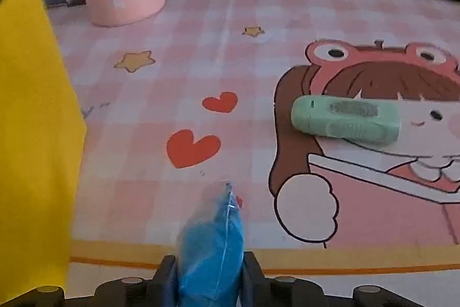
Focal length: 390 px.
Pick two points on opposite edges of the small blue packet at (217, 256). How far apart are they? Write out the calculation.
Physical size ≈ 2.2 cm
Edge pixels: (176, 256), (243, 256)
Size in the image = 243 − 176 = 67 px
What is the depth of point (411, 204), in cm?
19.5
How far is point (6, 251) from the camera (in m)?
0.13
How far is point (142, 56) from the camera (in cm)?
32.9
